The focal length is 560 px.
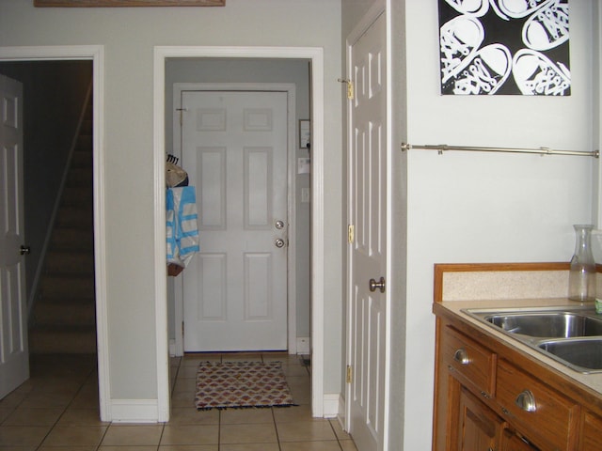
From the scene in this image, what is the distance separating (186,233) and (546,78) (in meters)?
2.27

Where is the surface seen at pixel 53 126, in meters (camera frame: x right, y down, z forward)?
(-2.42, -0.97, 5.45)

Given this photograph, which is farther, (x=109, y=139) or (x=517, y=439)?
(x=109, y=139)

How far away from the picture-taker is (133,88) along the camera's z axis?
121 inches

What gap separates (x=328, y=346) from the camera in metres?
3.23

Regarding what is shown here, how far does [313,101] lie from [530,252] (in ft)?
5.01

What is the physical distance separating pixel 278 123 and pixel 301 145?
248mm

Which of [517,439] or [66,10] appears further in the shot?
[66,10]

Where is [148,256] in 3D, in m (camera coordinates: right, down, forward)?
(-0.85, 0.17, 3.12)

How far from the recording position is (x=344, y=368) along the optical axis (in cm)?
316

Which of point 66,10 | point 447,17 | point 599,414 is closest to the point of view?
point 599,414

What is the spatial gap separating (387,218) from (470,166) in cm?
37

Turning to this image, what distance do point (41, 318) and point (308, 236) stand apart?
2357 mm

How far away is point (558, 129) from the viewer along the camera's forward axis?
6.81 feet

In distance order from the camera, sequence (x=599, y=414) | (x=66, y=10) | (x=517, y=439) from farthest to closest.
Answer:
(x=66, y=10) > (x=517, y=439) > (x=599, y=414)

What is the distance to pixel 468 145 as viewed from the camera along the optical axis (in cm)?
204

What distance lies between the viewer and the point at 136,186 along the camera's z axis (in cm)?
310

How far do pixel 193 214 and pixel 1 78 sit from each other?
1490mm

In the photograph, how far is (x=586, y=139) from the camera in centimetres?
209

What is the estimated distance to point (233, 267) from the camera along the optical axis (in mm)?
4410

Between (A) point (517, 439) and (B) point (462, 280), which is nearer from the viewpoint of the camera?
(A) point (517, 439)

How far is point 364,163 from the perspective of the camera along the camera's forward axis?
263 cm

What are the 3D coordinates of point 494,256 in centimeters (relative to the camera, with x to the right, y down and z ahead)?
(72, 11, 209)
